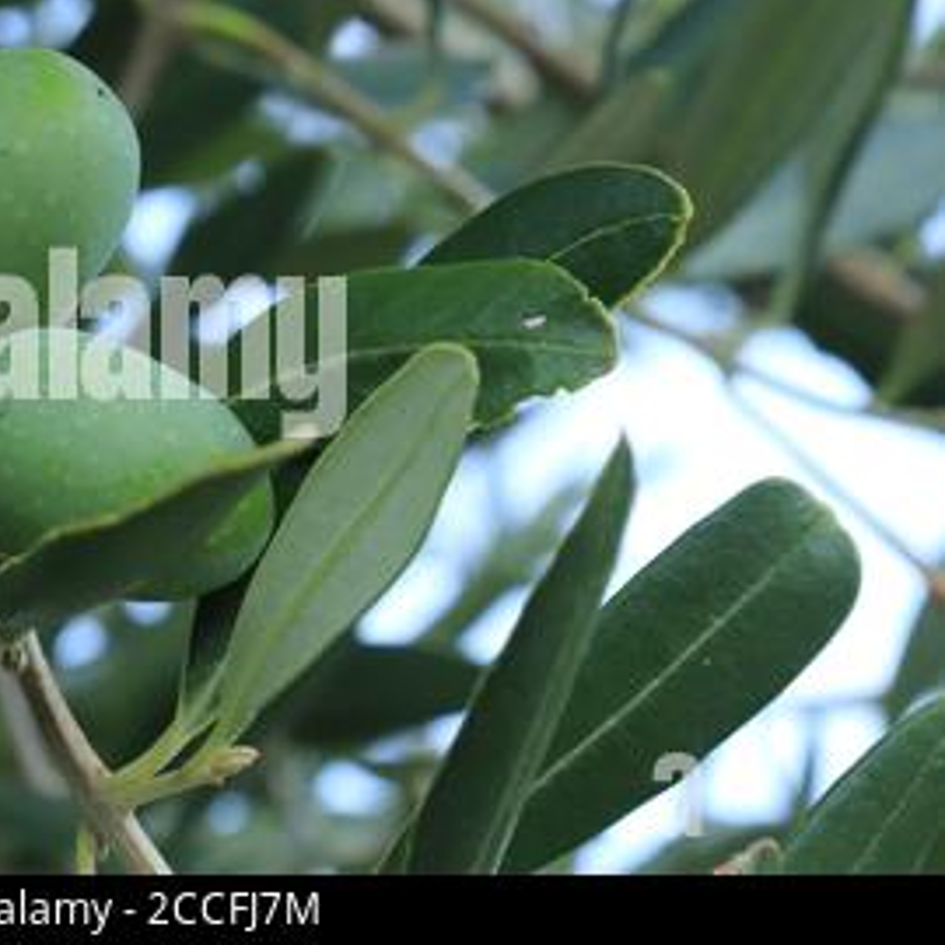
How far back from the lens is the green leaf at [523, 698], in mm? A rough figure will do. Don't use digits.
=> Two hundred fifty-nine millimetres
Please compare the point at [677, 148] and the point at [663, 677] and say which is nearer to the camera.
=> The point at [663, 677]
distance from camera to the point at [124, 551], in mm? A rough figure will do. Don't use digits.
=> Two hundred twenty-eight millimetres
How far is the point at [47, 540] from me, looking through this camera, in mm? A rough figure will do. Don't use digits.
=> Two hundred twenty-six millimetres
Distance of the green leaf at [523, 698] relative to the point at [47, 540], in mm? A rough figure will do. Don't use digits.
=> Forty-six millimetres
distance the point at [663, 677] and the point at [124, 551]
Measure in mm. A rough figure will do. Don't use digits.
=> Fifty-six millimetres
